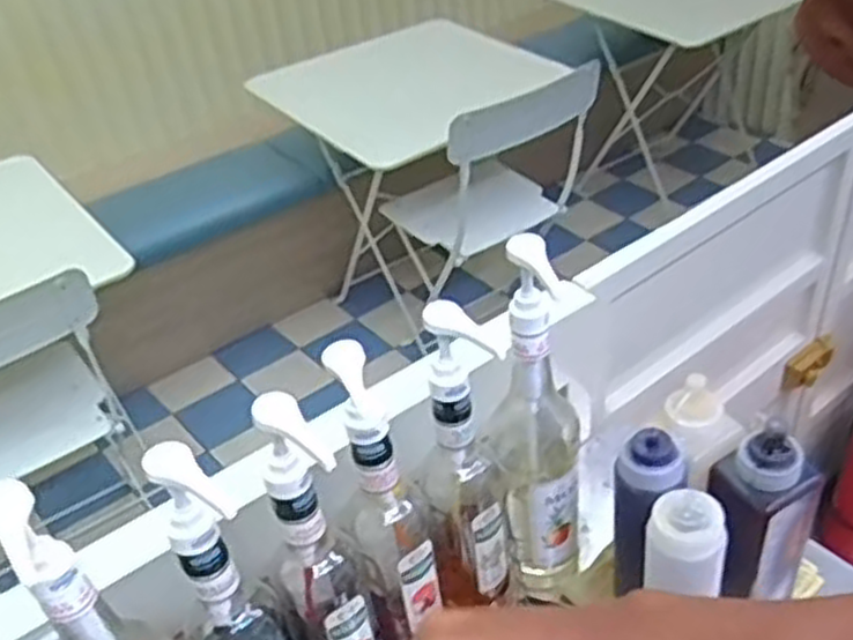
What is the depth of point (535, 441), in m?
0.777
